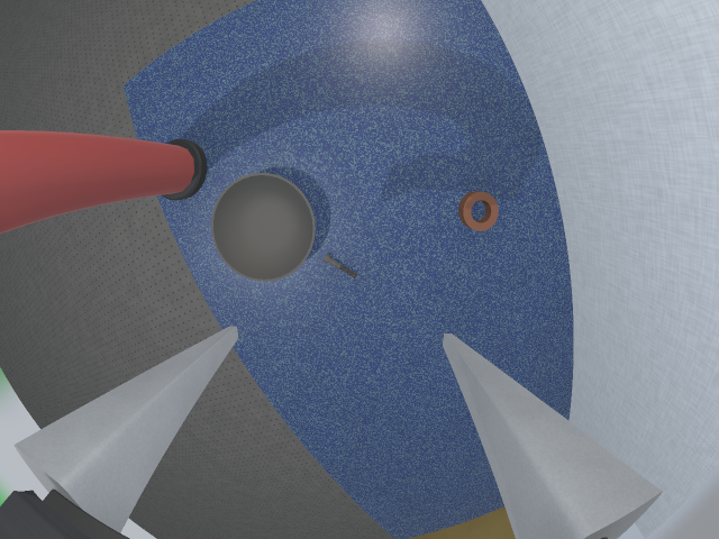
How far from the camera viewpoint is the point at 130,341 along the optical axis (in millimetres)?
1306

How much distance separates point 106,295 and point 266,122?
5.268ft

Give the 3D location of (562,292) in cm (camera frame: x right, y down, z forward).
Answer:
(36.5, 4.1, 44.1)

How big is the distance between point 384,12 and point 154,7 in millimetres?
1536

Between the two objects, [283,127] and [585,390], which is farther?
[585,390]

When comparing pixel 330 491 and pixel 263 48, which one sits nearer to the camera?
pixel 263 48

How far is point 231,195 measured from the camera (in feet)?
1.137

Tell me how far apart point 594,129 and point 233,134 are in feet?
1.973

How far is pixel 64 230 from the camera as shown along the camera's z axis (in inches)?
43.27

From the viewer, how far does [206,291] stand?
1.366ft

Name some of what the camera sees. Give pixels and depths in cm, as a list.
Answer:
- bowl (263,227): 38.9 cm
- bolt (338,265): 40.2 cm

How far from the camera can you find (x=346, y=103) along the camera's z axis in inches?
13.76

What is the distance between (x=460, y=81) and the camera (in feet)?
1.122

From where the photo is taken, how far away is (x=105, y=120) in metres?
0.960

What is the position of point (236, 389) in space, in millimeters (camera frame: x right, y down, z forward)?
(-661, 643, 1397)

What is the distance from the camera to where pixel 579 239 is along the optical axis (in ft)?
1.798

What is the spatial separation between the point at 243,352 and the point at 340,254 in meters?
0.233

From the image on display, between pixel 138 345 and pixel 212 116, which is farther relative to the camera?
pixel 138 345
